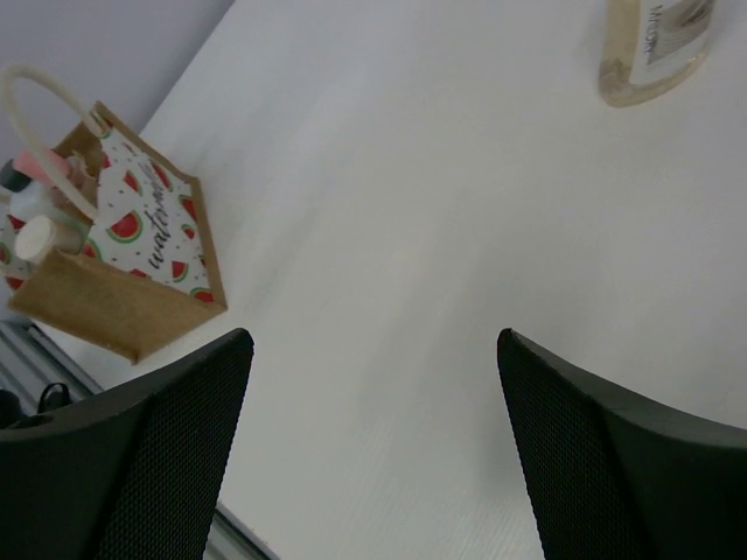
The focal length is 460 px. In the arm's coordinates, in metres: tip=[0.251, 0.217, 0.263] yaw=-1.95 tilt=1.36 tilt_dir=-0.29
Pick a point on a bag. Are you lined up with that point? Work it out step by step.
Bag: at (141, 285)
Spot straight below the gripper: (500, 433)
Error right in the image: about -0.303 m
Error up in the image: about 0.139 m
Image right, in the arm's axes = (cos(yaw), sin(yaw)) = (cos(-1.95), sin(-1.95)) = (-0.370, -0.929)
Image up, in the arm's axes = (-sin(yaw), cos(yaw)) = (0.929, -0.370)
Move = error right * image right + error up * image up = -0.303 * (-0.370, -0.929) + 0.139 * (0.929, -0.370) = (0.241, 0.230) m
Target = tip + move = (0.251, 0.217) + (0.241, 0.230) = (0.492, 0.447) m
Distance to move = sqrt(0.241^2 + 0.230^2) = 0.333 m
Lined up (within 0.02 m)? 0.333 >= 0.02, so no
